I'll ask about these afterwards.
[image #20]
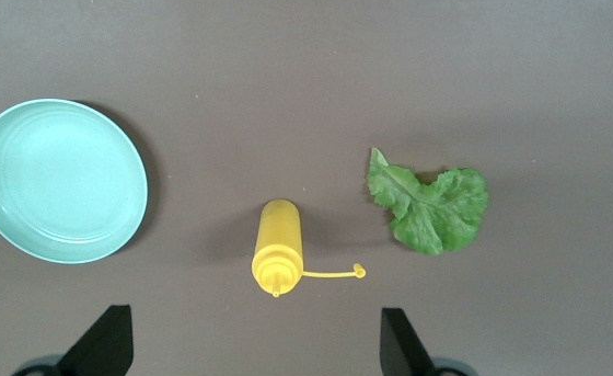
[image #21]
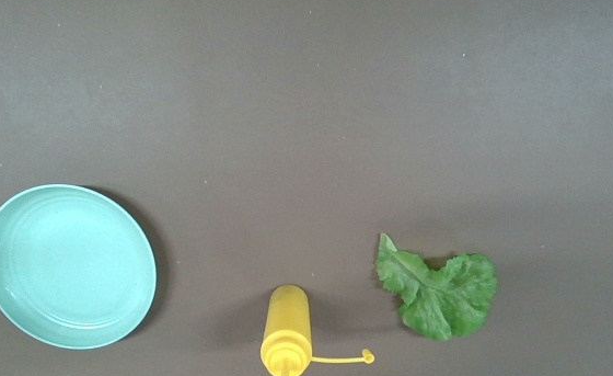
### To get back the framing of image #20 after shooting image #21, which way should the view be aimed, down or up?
down

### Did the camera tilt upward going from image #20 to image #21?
yes

